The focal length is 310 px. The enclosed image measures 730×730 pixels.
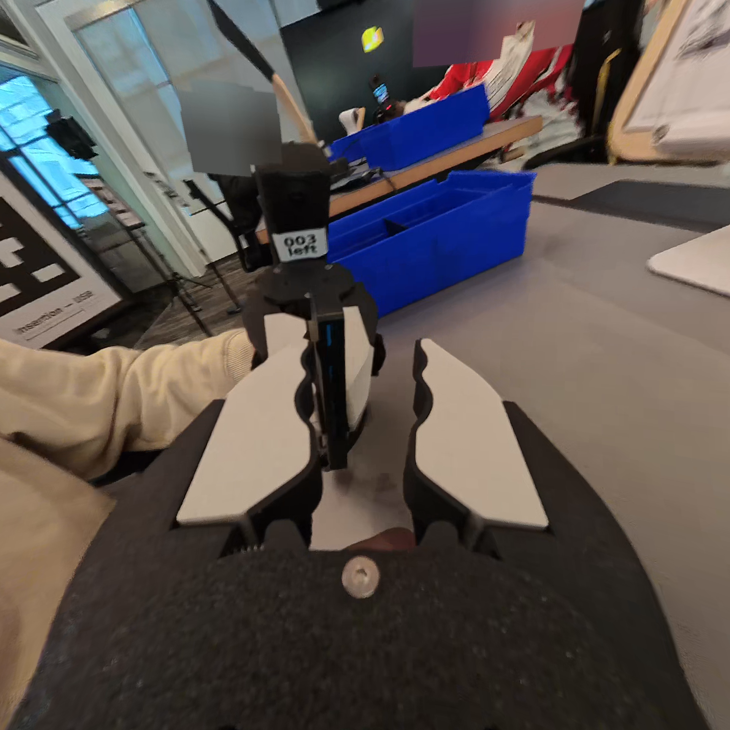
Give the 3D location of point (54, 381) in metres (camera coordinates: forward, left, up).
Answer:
(0.348, 0.353, -0.019)

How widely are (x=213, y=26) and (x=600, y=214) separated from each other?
515.0 centimetres

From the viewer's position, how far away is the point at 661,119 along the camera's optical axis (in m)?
0.26

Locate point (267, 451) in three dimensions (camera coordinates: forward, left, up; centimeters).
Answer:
(7.5, 2.4, -2.1)

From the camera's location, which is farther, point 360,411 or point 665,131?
point 665,131

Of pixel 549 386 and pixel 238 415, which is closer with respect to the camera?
pixel 238 415

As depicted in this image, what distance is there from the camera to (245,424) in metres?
0.08

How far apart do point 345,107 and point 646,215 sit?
3829mm

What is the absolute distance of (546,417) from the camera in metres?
0.24

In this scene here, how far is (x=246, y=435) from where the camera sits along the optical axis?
0.08 metres

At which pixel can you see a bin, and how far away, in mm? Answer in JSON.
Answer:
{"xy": [430, 253], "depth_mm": 399}

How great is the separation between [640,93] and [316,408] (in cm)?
40.4

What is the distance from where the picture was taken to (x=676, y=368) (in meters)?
0.23

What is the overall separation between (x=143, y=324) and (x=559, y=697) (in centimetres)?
440.8

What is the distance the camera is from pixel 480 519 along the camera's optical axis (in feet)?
0.20

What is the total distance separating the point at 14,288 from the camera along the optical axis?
0.52m

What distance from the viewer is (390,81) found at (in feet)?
10.42

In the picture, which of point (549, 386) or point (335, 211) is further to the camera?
point (335, 211)
